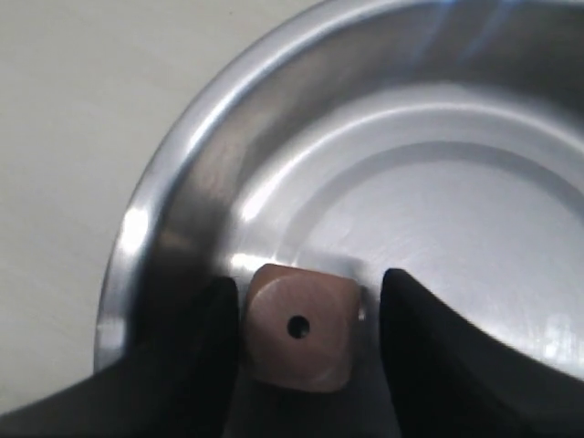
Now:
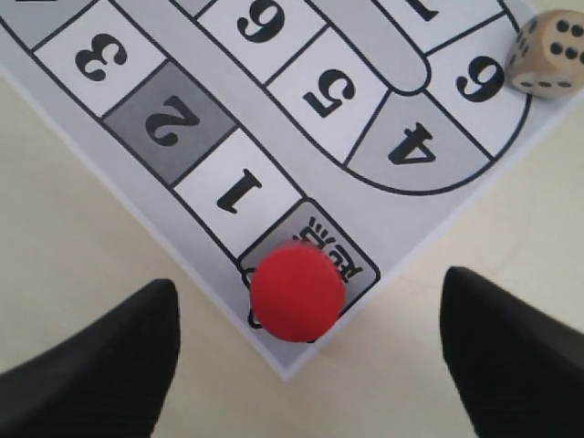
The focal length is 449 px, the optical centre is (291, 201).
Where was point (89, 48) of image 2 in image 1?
out of view
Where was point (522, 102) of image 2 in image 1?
out of view
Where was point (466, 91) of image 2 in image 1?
out of view
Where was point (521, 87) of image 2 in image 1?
out of view
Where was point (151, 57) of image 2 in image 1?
out of view
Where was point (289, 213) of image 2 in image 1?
out of view
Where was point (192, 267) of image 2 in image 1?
out of view
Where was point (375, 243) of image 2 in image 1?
out of view
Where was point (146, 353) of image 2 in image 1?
on the gripper
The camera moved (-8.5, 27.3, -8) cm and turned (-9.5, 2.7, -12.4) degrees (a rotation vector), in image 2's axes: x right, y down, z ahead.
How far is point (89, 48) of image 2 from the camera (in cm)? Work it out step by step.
In image 1: out of view, so can't triangulate
Depth by eye ≈ 22.1 cm
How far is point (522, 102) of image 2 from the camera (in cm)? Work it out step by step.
In image 1: out of view, so can't triangulate
Depth by eye ≈ 21.9 cm
